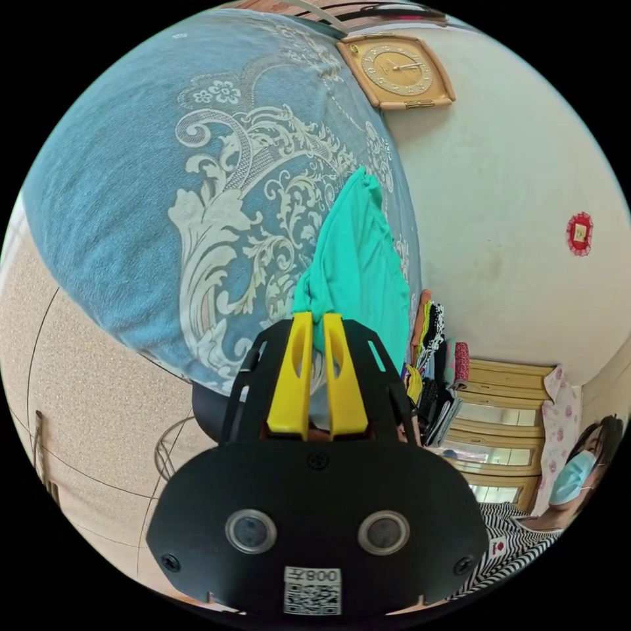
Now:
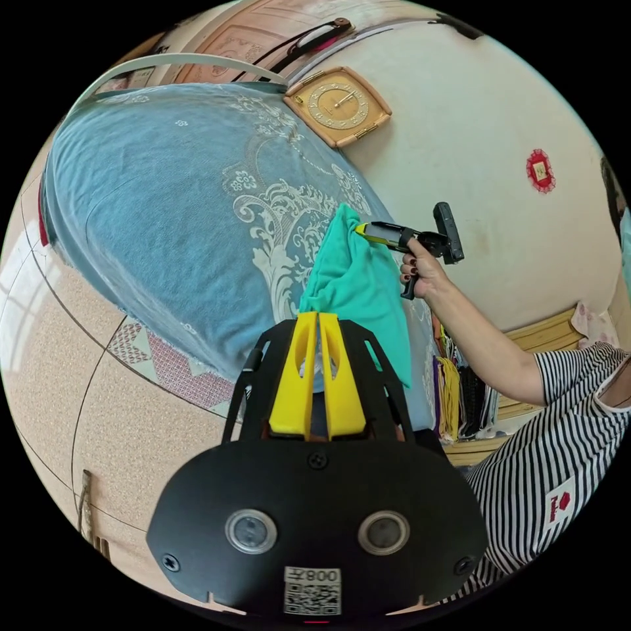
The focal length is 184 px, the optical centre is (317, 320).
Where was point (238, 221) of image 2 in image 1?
[174, 144]
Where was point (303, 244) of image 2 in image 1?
[280, 197]
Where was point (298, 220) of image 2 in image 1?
[287, 162]
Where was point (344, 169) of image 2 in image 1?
[379, 133]
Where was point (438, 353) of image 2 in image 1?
[409, 361]
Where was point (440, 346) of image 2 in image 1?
[414, 354]
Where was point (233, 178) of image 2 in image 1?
[204, 87]
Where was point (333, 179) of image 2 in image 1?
[362, 135]
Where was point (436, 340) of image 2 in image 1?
[412, 347]
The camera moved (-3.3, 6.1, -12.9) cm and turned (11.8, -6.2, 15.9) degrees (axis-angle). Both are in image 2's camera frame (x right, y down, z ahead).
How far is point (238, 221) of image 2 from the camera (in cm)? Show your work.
In image 1: (174, 144)
Lens distortion: too large to triangulate
Estimated depth ≈ 26.3 cm
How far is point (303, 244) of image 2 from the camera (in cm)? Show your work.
In image 1: (280, 197)
Lens distortion: too large to triangulate
Estimated depth ≈ 37.5 cm
